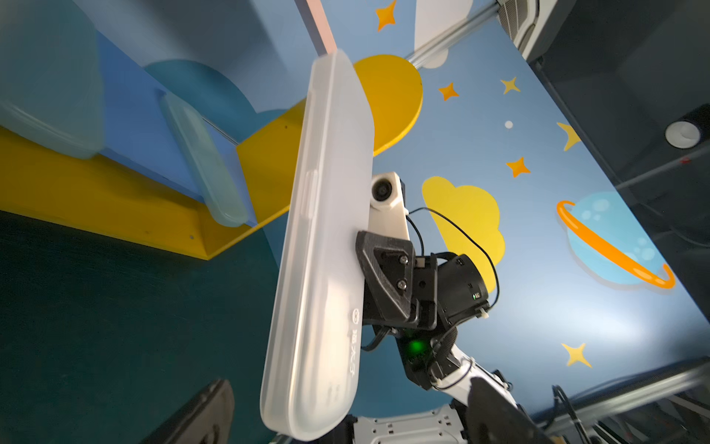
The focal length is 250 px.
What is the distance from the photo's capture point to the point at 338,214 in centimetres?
15.0

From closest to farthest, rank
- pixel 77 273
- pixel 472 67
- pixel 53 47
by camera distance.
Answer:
pixel 53 47, pixel 77 273, pixel 472 67

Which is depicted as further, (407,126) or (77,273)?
(407,126)

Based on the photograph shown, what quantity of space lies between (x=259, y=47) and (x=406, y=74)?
1.131 feet

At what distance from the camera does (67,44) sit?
25.9cm

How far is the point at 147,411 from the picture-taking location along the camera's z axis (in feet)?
1.049

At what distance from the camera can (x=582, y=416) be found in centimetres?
62.6

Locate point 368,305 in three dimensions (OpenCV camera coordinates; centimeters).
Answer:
(1.4, 4.7, 19.7)

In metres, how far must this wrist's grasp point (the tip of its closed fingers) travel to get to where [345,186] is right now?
0.106

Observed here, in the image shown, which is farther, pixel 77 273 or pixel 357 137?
pixel 77 273

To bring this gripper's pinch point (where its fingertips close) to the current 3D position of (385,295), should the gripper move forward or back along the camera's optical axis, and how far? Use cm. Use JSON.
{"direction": "forward", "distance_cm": 7.8}

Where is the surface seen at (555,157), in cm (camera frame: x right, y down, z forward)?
(58.2, -22.4, 70.1)

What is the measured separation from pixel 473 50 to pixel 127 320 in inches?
41.06

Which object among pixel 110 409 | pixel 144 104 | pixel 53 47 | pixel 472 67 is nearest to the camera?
pixel 53 47

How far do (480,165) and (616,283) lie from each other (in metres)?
0.449

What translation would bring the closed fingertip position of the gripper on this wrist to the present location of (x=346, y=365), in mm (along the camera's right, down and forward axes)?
(-2, 19, 54)

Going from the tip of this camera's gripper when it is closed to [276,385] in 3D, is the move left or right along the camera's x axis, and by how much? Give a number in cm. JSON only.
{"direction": "left", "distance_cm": 3.4}

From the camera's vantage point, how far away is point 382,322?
7.86 inches

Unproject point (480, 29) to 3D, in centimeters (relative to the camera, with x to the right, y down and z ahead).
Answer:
(40.3, -61.5, 76.9)

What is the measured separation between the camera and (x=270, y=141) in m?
0.530

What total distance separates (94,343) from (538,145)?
101.9cm

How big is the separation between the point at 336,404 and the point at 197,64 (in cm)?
67.0

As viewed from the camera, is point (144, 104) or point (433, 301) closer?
point (433, 301)

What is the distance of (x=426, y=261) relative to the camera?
22.4cm

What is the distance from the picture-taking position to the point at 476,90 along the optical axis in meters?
0.762

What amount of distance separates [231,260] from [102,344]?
0.308 meters

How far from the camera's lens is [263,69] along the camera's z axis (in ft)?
2.004
